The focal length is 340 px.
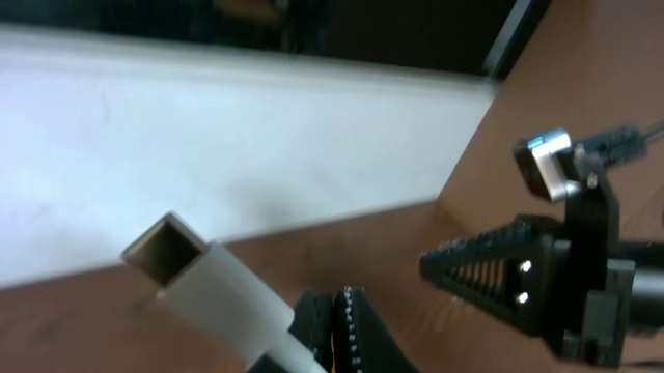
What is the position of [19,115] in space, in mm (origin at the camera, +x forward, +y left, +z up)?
(395, 373, 84)

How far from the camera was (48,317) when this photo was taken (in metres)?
0.50

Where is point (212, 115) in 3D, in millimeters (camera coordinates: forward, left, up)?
(524, 190, 111)

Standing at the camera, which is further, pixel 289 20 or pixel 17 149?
pixel 289 20

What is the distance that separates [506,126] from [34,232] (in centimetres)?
103.2

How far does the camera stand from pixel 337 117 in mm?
667

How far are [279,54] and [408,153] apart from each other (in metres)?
0.45

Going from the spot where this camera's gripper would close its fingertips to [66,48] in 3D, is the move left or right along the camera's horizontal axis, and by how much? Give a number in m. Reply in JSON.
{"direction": "left", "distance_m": 0.307}

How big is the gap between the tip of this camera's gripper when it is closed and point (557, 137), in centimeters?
18.4

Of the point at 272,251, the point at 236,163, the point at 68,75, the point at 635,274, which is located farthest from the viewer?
the point at 272,251

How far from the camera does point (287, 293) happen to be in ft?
2.16

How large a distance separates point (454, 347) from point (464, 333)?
5.0cm

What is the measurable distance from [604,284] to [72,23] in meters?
0.57

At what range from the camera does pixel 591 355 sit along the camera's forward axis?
7.43 inches

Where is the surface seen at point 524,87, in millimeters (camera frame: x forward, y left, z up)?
(864, -491, 257)

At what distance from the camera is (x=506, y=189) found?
936 mm

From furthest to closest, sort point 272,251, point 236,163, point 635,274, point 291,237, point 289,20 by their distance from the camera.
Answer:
point 291,237
point 272,251
point 236,163
point 289,20
point 635,274

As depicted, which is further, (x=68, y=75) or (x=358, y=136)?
(x=358, y=136)

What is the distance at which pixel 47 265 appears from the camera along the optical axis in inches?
20.96

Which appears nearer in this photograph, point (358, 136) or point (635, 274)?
point (635, 274)

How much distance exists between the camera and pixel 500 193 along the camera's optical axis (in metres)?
0.95

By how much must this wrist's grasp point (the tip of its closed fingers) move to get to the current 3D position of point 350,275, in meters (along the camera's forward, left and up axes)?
(0.650, -0.036, -0.161)

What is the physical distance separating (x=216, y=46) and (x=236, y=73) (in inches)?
1.94

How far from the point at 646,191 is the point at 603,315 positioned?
28.26 inches

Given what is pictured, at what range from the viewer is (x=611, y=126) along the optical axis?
729 millimetres

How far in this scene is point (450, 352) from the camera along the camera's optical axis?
65.9 centimetres

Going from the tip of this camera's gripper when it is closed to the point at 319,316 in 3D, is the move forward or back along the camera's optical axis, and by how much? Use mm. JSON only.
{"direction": "back", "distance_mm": 18}
